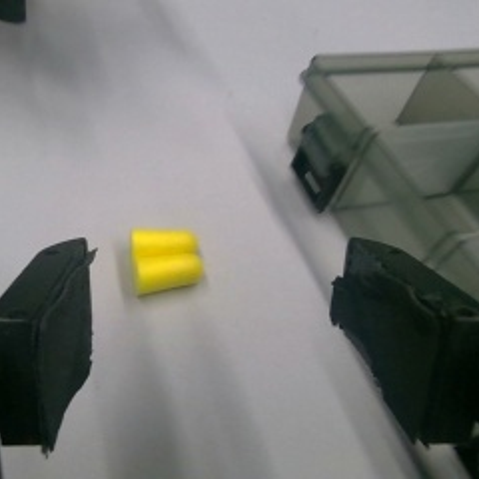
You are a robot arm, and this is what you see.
grip width for the small yellow foam earplug at (162,248):
0.9 in
physical length of the small yellow cylinder at (172,272):
0.9 in
the small yellow cylinder at (172,272)_width:
0.5 in
the small yellow cylinder at (172,272)–the small yellow foam earplug at (162,248) distance:
0.4 in
